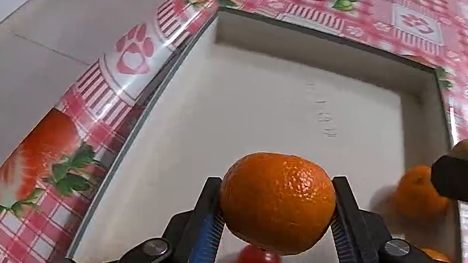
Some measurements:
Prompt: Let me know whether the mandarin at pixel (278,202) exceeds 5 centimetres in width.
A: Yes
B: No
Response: B

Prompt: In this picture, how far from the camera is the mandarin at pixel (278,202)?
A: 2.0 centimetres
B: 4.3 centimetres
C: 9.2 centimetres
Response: C

